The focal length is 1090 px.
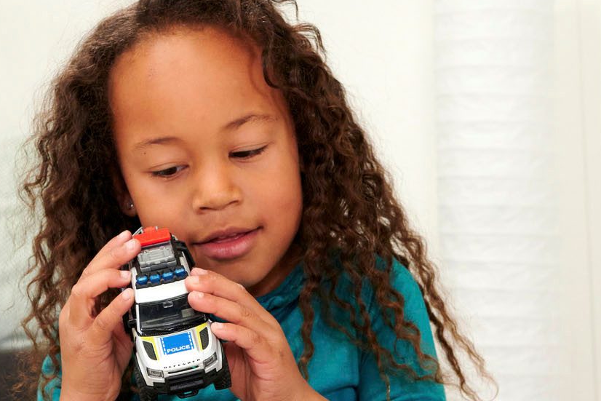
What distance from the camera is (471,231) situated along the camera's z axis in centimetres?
189

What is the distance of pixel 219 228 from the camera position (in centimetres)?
92

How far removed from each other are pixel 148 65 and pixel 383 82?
4.65 feet

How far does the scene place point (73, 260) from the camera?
1.07 meters

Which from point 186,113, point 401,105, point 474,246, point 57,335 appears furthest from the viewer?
point 401,105

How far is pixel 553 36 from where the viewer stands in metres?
1.98

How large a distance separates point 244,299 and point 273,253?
210mm

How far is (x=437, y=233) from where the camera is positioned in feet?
7.01

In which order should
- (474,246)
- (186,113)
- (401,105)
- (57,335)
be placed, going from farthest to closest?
(401,105)
(474,246)
(57,335)
(186,113)

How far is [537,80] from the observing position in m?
1.91

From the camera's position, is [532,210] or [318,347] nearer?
[318,347]

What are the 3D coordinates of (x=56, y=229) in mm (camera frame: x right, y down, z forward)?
(-246, 29, 1087)

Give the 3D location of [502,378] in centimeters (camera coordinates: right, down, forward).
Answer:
(34, 30, 187)

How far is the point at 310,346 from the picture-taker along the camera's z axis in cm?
96

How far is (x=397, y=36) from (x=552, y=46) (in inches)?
17.7

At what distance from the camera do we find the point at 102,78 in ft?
3.40

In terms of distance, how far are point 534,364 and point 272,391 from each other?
117cm

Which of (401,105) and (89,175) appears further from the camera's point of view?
(401,105)

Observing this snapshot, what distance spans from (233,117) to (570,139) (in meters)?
1.35

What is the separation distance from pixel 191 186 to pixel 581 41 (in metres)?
1.42

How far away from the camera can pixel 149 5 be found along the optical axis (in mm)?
1010

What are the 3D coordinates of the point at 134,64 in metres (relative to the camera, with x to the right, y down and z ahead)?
(-0.15, -0.12, 0.98)

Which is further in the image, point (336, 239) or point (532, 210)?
point (532, 210)
